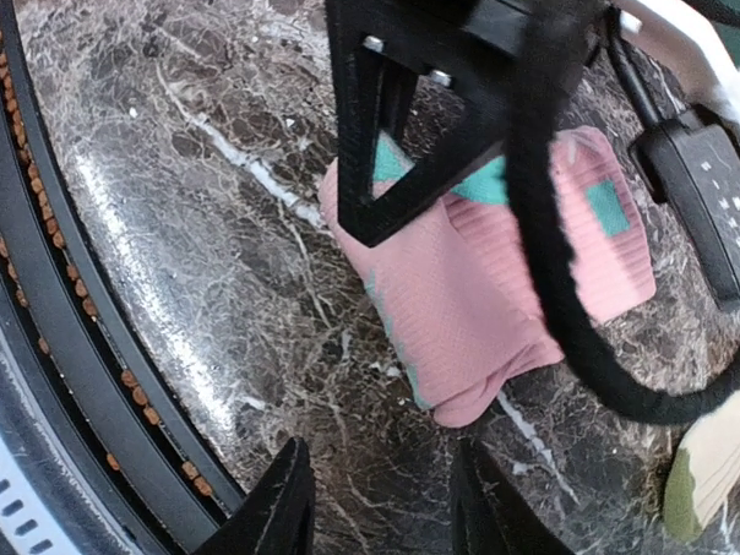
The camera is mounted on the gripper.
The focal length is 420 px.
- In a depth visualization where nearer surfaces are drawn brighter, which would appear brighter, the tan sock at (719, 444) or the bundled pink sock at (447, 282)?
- The bundled pink sock
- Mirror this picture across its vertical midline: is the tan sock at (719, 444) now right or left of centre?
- Left
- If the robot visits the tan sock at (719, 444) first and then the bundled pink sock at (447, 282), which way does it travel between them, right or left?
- Left
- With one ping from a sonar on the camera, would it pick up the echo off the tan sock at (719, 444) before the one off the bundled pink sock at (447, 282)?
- No
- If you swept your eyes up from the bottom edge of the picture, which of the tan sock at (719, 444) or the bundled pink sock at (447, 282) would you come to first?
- The tan sock
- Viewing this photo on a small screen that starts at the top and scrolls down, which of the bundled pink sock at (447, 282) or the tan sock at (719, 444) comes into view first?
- The bundled pink sock
